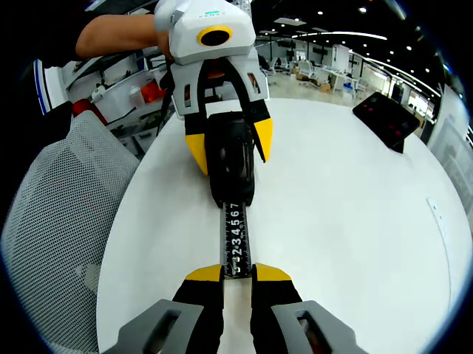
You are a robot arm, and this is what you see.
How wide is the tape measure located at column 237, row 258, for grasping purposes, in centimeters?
Around 2.2 centimeters.

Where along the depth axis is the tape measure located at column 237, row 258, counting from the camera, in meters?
Around 0.122 meters.

